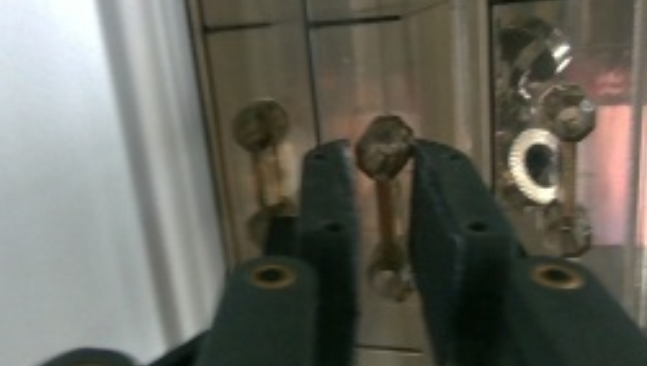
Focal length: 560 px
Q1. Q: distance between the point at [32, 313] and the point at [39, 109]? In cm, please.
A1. 3 cm.

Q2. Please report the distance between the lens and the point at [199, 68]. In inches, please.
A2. 5 in.

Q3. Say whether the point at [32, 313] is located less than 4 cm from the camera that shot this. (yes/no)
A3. No.

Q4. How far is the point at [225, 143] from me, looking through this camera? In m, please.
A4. 0.13 m.

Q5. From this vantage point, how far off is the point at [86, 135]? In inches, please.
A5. 4 in.

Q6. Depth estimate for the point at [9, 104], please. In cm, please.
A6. 9 cm.

